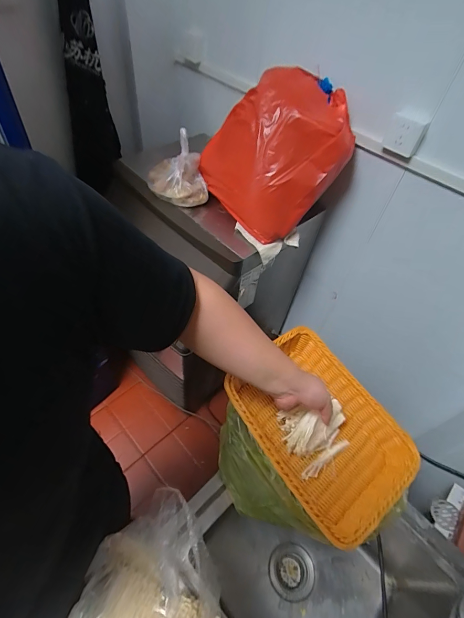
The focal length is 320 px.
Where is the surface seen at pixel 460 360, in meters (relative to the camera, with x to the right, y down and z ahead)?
(0.848, 0.192, 1.194)

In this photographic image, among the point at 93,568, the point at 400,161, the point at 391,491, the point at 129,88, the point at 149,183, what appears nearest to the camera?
the point at 93,568

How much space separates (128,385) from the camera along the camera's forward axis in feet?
5.153

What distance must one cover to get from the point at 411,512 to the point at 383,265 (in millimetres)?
858

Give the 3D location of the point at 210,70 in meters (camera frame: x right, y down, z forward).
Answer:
(-0.085, -0.957, 1.288)

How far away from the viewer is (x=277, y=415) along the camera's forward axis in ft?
2.050

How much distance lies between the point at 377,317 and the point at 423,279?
0.821 ft

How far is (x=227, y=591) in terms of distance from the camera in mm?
783

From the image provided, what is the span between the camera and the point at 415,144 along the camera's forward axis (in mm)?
1014

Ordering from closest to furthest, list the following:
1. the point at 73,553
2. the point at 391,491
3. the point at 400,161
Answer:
1. the point at 73,553
2. the point at 391,491
3. the point at 400,161

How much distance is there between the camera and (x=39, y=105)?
1.165 meters

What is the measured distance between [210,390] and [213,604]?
0.876 metres

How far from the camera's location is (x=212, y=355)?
49.9cm

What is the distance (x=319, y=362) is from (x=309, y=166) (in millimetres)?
548

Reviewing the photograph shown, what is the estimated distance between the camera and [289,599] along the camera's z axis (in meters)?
0.767

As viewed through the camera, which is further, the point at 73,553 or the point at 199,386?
the point at 199,386

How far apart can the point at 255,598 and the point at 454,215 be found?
1.169 metres

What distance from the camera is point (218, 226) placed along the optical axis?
103.5 cm

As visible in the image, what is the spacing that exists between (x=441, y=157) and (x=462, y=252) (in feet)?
1.043

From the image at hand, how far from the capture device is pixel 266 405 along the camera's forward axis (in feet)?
2.098

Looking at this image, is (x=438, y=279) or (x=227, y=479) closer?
(x=227, y=479)

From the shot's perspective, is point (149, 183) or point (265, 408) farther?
point (149, 183)

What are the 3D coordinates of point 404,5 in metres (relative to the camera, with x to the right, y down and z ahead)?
(0.203, -0.357, 0.378)
